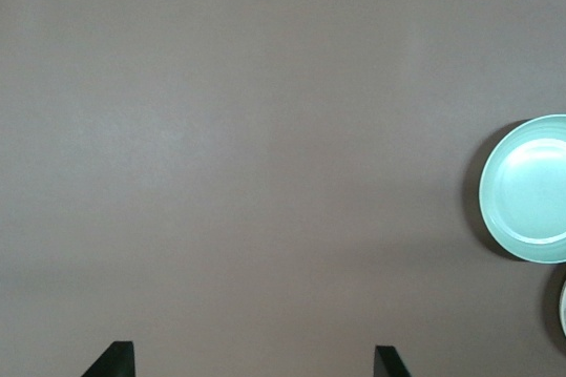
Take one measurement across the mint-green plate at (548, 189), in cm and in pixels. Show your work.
Real size ≈ 19.8 cm
Edges: (546, 116), (546, 263)
Size in the image = 263 - 116 = 147 px
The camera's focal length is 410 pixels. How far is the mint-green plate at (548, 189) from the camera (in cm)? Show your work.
Depth = focal length * real size / size in the image = 410 * 19.8 / 147 = 55.2 cm
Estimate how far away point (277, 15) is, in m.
0.539
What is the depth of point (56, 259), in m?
0.585
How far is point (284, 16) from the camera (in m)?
0.539
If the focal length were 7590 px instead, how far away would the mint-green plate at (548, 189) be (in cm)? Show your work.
Depth = focal length * real size / size in the image = 7590 * 19.8 / 147 = 1022.3 cm
